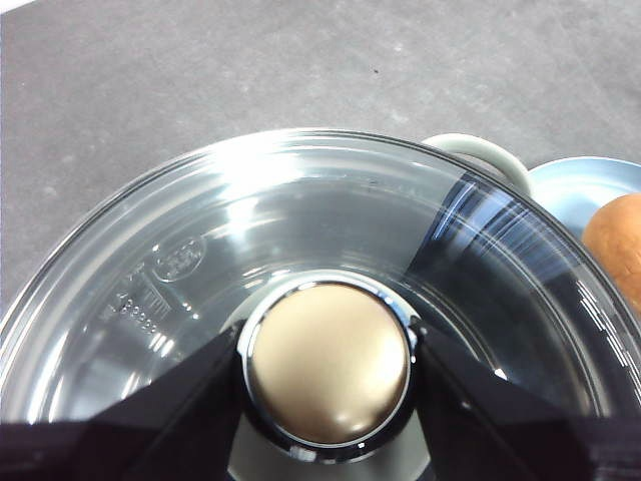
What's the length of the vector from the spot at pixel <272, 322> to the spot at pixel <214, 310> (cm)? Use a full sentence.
The straight-line distance between the spot at pixel <272, 322> and the spot at pixel <214, 310> is 12.0 cm.
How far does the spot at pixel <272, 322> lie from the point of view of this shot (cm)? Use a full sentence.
The camera sees the spot at pixel <272, 322> at a depth of 10.9 cm.
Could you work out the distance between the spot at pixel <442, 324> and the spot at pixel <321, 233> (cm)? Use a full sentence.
As the crow flies, the spot at pixel <442, 324> to the spot at pixel <321, 233> is 7.3 cm.
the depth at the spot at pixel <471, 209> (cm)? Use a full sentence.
The spot at pixel <471, 209> appears at a camera distance of 20.8 cm.
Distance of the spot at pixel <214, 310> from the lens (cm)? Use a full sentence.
From where the picture was taken, the spot at pixel <214, 310> is about 22.1 cm away.
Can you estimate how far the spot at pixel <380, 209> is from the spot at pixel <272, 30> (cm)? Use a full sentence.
The estimated distance from the spot at pixel <380, 209> to the spot at pixel <272, 30> is 32.1 cm.
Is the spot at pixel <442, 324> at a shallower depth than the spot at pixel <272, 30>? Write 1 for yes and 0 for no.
1
